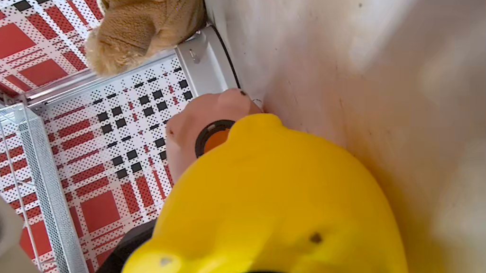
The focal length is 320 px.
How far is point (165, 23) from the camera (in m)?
0.351
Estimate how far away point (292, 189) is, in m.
0.105
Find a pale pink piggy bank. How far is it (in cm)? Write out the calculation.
Pixel: (198, 127)
Edges: (167, 154), (244, 92)
Apparent size = sqrt((244 - 167)^2 + (154 - 92)^2) = 99 px
Physical size ≈ 8.1 cm
Distance = focal length * physical size / apparent size = 320 * 8.1 / 99 = 26.2 cm
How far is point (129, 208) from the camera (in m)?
0.729
